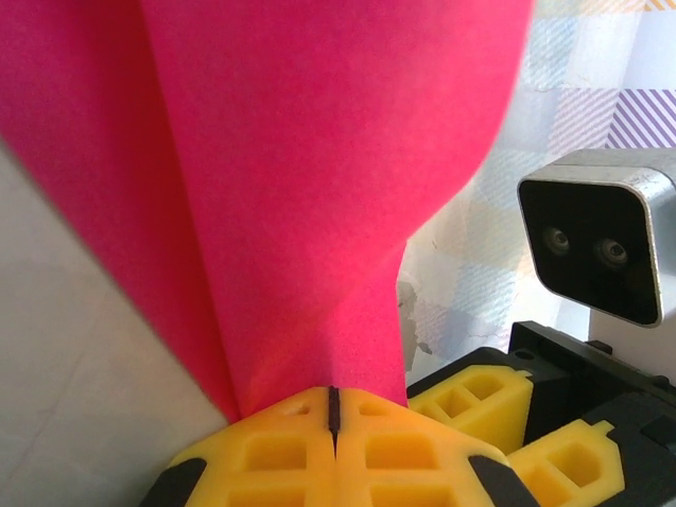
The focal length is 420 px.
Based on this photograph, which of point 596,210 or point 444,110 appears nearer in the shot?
point 444,110

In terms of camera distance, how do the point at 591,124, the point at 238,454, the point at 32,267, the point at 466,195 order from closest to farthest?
1. the point at 32,267
2. the point at 238,454
3. the point at 466,195
4. the point at 591,124

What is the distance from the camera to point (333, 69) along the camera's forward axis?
6.6cm

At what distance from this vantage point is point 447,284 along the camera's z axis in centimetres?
15.0

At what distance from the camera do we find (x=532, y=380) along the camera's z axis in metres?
0.126

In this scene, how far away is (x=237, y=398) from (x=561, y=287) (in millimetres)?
110

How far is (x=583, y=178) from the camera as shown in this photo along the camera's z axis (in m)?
0.109

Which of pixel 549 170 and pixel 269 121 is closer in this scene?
pixel 269 121

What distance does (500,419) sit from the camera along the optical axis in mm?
121

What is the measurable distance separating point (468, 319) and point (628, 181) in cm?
10.0

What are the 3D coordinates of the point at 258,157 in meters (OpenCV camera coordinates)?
(-0.012, -0.014, 0.062)

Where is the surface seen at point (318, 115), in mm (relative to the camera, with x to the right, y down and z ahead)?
(-3, -22, 67)

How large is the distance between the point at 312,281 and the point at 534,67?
0.503 ft

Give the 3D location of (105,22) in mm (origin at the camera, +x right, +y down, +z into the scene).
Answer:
(-25, -25, 44)

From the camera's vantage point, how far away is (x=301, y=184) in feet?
0.226

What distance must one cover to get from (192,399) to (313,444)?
21mm

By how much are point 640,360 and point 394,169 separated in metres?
0.111

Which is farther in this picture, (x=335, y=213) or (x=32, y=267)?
(x=335, y=213)

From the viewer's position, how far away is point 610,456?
3.71 inches

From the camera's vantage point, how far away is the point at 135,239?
5.2 cm

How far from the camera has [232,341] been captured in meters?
0.068

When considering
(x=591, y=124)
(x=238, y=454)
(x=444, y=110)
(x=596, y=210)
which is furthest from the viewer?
(x=591, y=124)

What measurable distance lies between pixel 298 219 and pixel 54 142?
1.43 inches
